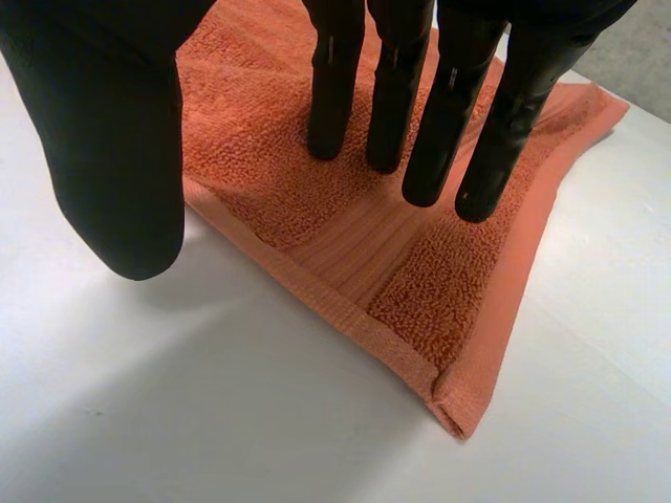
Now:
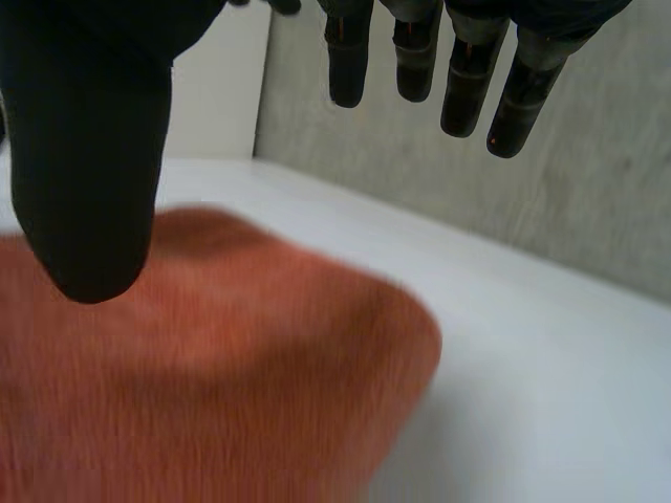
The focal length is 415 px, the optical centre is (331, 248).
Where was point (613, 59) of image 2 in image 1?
out of view
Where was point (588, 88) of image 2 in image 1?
out of view
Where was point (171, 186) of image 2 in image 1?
out of view
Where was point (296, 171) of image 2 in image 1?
out of view
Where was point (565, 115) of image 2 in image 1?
out of view
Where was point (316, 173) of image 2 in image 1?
out of view
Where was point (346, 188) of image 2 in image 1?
out of view
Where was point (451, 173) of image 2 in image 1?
out of view
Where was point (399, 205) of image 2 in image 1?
out of view
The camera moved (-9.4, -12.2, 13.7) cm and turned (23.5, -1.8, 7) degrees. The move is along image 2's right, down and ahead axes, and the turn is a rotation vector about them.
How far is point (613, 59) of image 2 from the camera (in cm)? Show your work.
Match in image 1: out of view, so can't triangulate
Estimated depth ≈ 50.1 cm
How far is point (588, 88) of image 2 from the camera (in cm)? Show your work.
Match in image 1: out of view, so can't triangulate
Estimated depth ≈ 52.2 cm
